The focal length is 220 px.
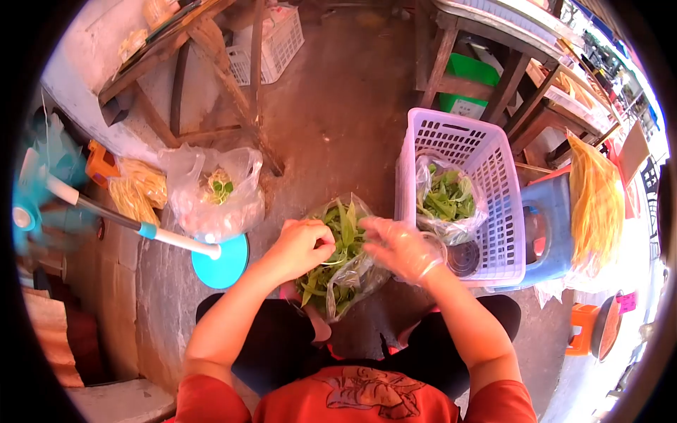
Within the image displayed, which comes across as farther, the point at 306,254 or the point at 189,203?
the point at 189,203

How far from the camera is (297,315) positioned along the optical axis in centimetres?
52.7

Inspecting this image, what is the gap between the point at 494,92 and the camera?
52.4 centimetres

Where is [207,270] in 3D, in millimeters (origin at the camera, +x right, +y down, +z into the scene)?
(-526, 223, 701)

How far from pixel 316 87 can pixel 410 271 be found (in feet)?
3.197

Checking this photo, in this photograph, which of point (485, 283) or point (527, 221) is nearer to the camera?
point (485, 283)

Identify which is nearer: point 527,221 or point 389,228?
point 389,228

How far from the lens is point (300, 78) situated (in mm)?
967

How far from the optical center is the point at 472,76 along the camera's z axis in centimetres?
71.4

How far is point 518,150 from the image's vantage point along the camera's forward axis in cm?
72.5

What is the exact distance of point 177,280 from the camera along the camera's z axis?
691 millimetres

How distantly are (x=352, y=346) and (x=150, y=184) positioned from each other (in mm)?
1006

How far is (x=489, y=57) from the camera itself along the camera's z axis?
110.5cm

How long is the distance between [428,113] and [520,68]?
0.368 meters

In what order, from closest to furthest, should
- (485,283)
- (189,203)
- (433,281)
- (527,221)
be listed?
1. (433,281)
2. (485,283)
3. (189,203)
4. (527,221)

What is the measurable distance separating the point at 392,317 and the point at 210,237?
0.650 metres

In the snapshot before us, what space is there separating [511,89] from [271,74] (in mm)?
1095

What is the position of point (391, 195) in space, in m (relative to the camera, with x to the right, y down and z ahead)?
(0.177, -0.063, 0.794)

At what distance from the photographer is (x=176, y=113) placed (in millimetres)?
625

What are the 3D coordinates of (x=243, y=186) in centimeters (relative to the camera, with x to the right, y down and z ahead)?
(-25.9, -6.7, 51.9)

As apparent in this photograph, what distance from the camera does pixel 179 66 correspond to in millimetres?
529

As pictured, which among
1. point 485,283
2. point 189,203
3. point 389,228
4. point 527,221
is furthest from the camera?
point 527,221

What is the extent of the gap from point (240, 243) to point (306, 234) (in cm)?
52.9
